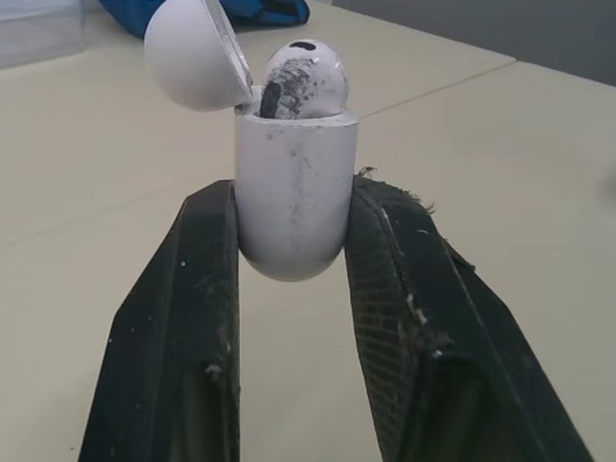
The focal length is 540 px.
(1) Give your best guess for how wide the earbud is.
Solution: 1.2cm
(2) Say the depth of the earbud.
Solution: 8.2cm
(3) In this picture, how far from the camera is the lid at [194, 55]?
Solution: 8.2cm
